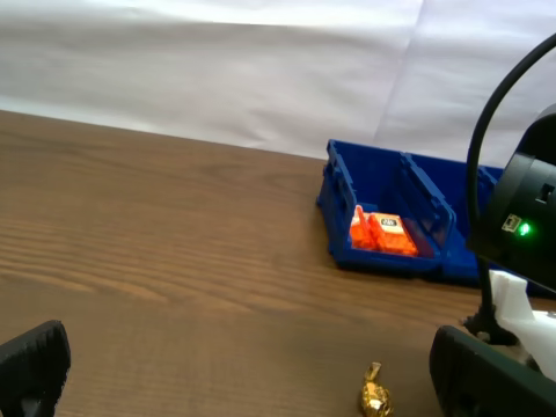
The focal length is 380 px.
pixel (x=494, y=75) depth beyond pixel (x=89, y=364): 32.2cm
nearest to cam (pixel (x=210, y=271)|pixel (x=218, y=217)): Pixel (x=210, y=271)
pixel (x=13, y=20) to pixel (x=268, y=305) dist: 53.8cm
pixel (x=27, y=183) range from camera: 40.9cm
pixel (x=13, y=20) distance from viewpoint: 49.9cm
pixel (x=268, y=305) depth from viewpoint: 33.3cm
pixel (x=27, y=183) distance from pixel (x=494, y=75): 64.3cm
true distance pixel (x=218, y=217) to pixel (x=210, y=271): 9.4cm
